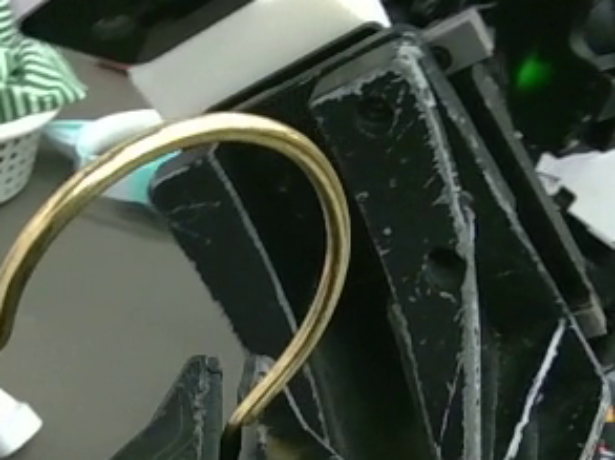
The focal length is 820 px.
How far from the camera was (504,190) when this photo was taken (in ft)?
0.57

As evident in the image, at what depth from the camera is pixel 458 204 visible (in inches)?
6.23

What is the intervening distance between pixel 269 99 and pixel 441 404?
7.2 cm

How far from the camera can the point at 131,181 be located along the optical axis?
1.940 ft

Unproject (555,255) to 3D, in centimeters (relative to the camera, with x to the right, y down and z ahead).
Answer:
(5.3, 0.6, 18.3)

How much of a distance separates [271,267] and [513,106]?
14.6 centimetres

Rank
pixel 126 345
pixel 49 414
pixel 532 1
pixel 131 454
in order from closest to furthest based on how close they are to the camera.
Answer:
pixel 131 454
pixel 532 1
pixel 49 414
pixel 126 345

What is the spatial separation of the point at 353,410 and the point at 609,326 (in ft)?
1.06

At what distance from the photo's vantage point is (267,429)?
0.10 meters

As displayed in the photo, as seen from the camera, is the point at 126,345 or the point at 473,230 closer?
the point at 473,230

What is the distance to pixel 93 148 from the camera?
616 millimetres

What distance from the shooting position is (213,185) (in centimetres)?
17.8

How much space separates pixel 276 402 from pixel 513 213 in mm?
78

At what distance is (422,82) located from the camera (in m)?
0.15

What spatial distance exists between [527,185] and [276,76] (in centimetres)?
5.9

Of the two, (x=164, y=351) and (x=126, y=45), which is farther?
(x=164, y=351)

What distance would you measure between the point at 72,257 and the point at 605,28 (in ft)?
1.34

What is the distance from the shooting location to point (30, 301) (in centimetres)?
53.1

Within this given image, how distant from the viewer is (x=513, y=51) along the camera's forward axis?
0.933 feet

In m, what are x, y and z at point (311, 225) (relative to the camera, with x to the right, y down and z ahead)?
(0.001, -0.001, 0.186)

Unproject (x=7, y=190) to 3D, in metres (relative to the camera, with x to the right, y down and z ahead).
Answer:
(-0.219, -0.029, 0.581)

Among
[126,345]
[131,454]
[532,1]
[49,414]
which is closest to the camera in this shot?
[131,454]
